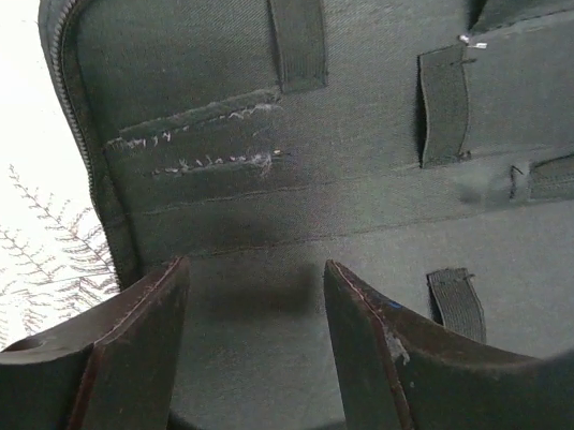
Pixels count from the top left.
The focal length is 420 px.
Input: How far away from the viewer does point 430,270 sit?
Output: Point 430,270 appears at a camera distance of 17.9cm.
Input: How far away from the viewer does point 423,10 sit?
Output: Point 423,10 appears at a camera distance of 14.2cm.
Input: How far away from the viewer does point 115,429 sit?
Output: Point 115,429 appears at a camera distance of 7.4cm.
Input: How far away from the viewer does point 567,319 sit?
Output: Point 567,319 appears at a camera distance of 19.2cm.
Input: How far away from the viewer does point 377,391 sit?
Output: Point 377,391 appears at a camera distance of 8.5cm.
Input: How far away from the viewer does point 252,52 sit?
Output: Point 252,52 appears at a camera distance of 14.2cm.
